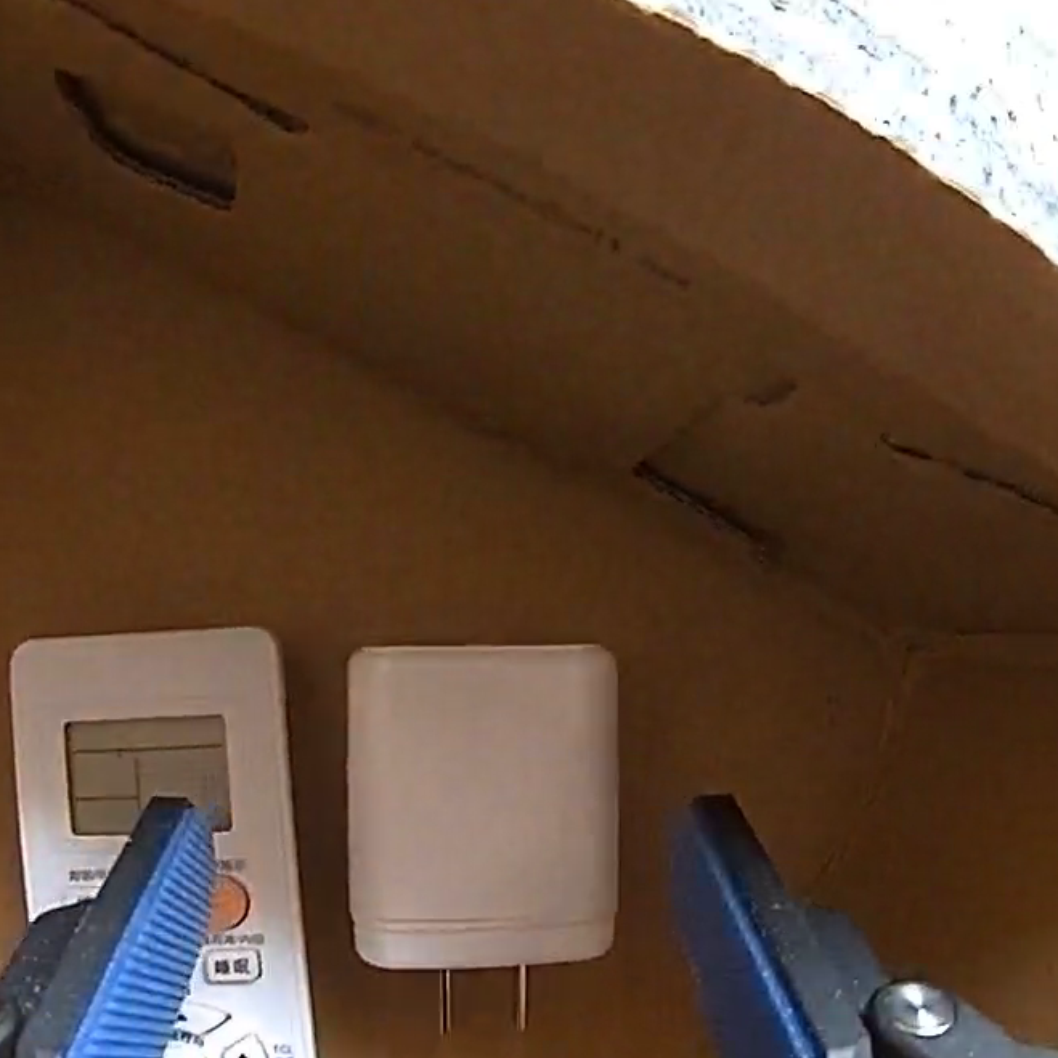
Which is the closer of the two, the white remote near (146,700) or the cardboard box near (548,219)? Of the cardboard box near (548,219) and the white remote near (146,700), the one nearer the lens is the cardboard box.
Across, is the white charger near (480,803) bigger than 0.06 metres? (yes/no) no
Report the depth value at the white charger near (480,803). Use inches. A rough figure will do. The white charger near (480,803) has a depth from the camera of 6 inches.
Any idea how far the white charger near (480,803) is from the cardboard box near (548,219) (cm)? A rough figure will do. From the white charger near (480,803) to the cardboard box near (548,219) it is 9 centimetres.
